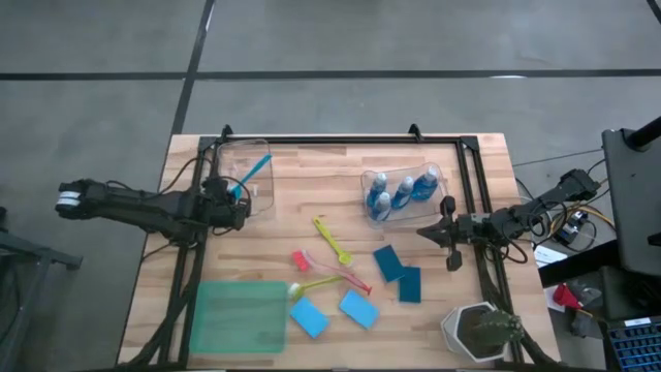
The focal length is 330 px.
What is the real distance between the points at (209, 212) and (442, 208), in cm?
61.5
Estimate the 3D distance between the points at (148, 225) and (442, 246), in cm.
76.7
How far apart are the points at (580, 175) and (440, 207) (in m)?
0.386
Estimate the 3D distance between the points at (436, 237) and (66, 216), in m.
0.875
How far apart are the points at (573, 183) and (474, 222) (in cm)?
27.6
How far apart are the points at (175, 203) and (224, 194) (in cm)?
15.2
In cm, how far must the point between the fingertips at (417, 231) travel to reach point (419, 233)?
0.8
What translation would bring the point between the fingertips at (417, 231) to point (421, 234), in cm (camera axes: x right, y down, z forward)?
0.9, 0.4, -0.7
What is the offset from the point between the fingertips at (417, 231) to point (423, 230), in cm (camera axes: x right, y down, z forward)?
1.5, -0.3, -0.5
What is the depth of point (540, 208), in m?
0.839
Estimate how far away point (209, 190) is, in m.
0.883
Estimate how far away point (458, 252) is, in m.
0.799
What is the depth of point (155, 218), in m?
0.875
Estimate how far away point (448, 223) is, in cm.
84.2
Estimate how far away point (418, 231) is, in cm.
85.0
